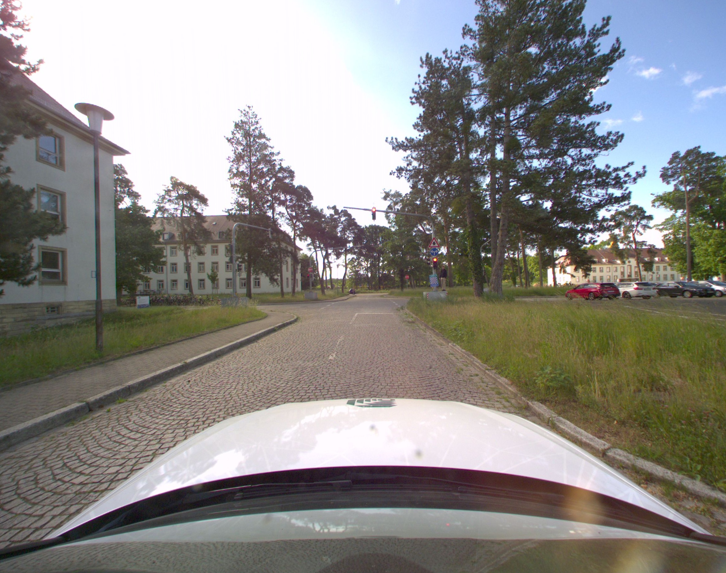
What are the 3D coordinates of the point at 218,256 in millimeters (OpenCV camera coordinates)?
(-30232, -6303, 62361)

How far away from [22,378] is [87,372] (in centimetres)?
82

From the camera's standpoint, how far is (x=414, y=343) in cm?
829

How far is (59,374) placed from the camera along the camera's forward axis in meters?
5.38

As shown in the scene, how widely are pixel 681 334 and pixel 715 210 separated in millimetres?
85920

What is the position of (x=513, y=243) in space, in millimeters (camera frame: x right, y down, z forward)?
(36300, -10293, 70561)

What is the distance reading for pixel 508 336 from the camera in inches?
232

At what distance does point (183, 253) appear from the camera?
50786 millimetres

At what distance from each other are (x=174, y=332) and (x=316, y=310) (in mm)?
12578

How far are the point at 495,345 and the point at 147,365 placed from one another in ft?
23.7

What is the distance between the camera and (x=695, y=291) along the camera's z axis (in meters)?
23.4

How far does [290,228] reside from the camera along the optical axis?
38.9m

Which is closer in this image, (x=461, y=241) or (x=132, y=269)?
(x=132, y=269)

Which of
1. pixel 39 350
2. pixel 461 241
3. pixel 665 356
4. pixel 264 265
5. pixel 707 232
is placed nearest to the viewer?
pixel 665 356

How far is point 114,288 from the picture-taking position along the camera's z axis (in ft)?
71.8

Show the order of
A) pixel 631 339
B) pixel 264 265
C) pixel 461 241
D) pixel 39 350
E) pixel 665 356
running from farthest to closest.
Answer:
pixel 461 241, pixel 264 265, pixel 39 350, pixel 631 339, pixel 665 356

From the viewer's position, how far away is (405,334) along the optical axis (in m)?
9.59

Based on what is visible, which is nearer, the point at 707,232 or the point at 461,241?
the point at 461,241

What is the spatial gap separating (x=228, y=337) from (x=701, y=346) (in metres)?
10.7

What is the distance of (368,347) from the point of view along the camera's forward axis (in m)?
7.63

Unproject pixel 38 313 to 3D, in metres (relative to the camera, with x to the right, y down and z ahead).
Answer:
(-18.30, 1.48, 16.96)

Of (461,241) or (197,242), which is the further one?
(197,242)

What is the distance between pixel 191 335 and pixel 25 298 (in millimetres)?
14826
